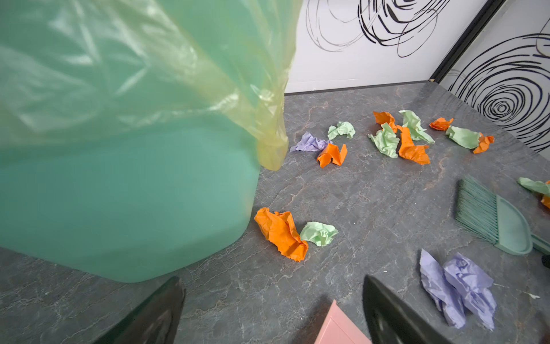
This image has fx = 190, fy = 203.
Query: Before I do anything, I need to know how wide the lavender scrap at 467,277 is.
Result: 0.050 m
